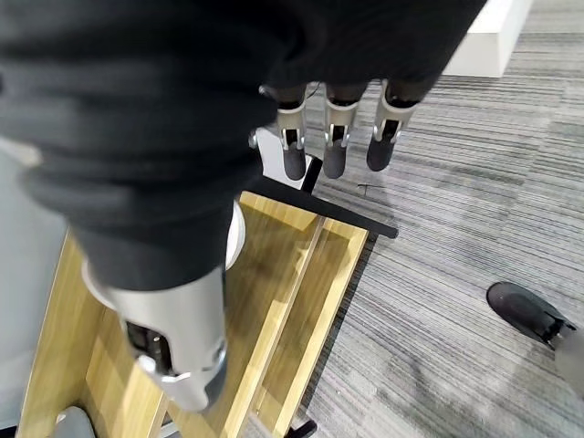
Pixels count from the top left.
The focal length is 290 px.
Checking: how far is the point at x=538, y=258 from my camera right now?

roughly 494 millimeters

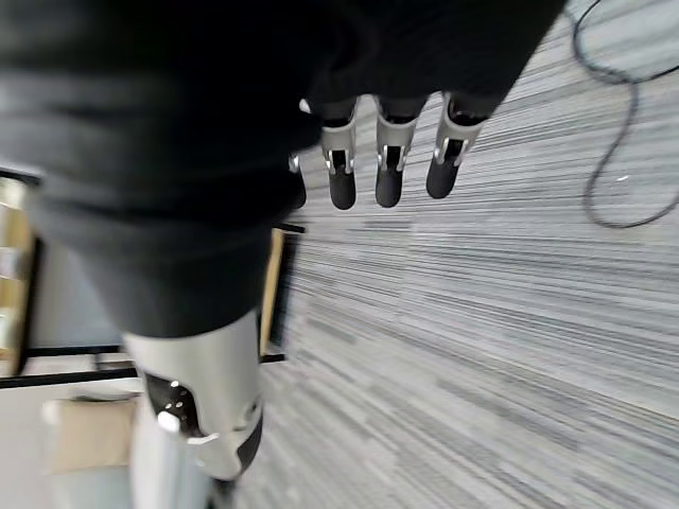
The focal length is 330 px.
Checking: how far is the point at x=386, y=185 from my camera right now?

roughly 170 millimeters

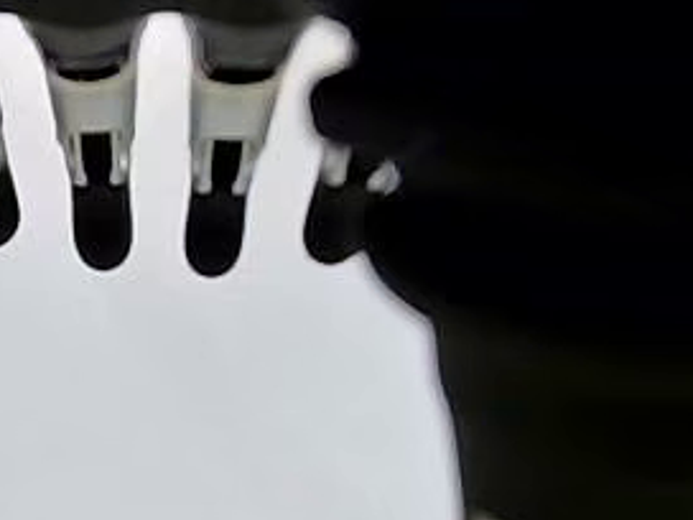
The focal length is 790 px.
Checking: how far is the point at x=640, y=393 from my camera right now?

roughly 50 millimeters

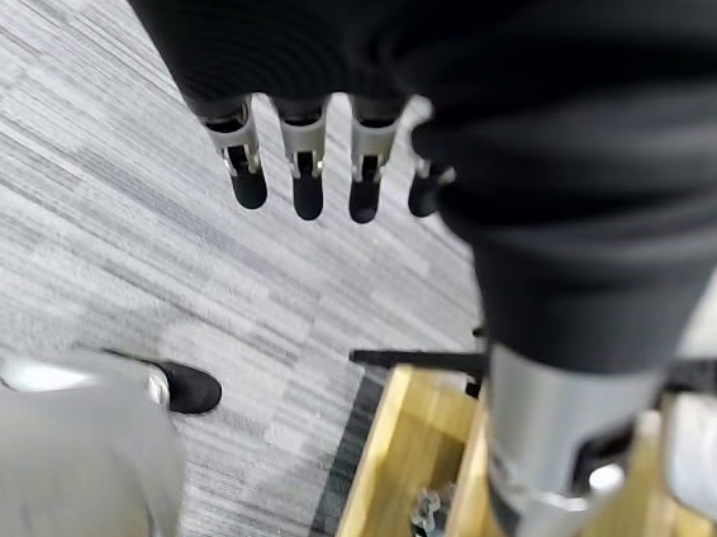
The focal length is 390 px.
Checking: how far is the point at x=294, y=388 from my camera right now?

roughly 630 millimeters

